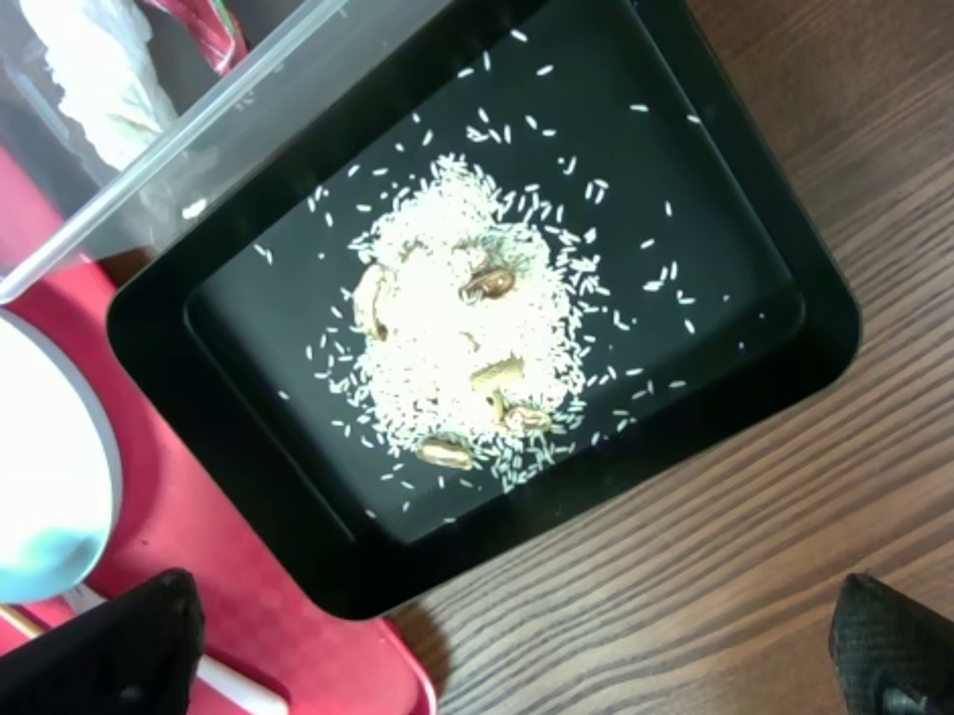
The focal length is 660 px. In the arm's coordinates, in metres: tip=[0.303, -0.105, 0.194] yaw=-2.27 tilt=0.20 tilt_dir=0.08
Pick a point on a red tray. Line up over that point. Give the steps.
Red tray: at (341, 665)
Going straight down, the gripper lands at: (583, 312)
Gap right in the image ≈ -0.129 m
Gap up in the image ≈ -0.210 m
Image right, in the arm's axes = (cos(yaw), sin(yaw)) = (cos(-2.27), sin(-2.27)) = (-0.644, -0.765)
Image up, in the arm's axes = (-sin(yaw), cos(yaw)) = (0.765, -0.644)
Move = gap right * image right + gap up * image up = -0.129 * (-0.644, -0.765) + (-0.210) * (0.765, -0.644) = (-0.078, 0.234) m
New position = tip + move = (0.303, -0.105) + (-0.078, 0.234) = (0.225, 0.129) m
Distance to move = sqrt((-0.078)^2 + 0.234^2) = 0.247 m
Lined up before moving (within 0.02 m)? 0.247 >= 0.02, so no
